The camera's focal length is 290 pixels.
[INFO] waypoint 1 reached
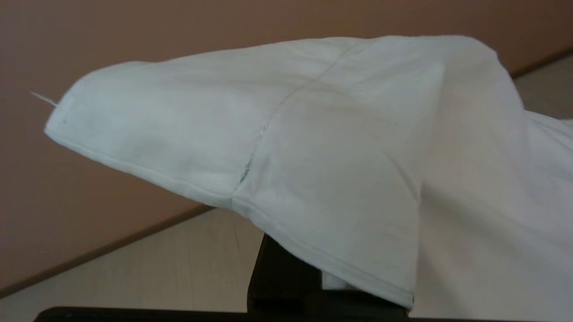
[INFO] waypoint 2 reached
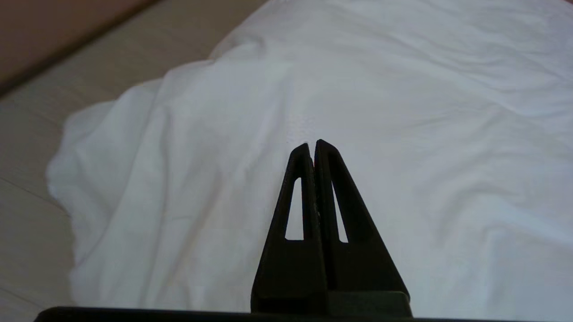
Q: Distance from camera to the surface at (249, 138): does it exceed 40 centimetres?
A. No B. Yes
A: A
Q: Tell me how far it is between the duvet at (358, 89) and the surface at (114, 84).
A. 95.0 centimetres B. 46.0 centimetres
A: A
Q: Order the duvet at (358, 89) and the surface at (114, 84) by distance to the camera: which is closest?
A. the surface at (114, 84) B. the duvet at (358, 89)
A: B
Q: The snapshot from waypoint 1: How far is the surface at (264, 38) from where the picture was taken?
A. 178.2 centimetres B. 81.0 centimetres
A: B
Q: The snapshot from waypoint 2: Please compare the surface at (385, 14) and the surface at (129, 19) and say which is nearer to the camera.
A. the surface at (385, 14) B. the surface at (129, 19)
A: A
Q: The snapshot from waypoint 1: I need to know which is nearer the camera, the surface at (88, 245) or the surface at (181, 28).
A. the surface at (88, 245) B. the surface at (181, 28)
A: B
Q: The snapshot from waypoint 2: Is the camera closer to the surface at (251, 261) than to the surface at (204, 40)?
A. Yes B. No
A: A
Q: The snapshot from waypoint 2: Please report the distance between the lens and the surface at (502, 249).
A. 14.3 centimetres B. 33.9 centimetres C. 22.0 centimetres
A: B
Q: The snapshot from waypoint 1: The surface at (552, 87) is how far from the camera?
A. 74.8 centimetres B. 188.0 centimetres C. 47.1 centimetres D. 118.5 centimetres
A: D
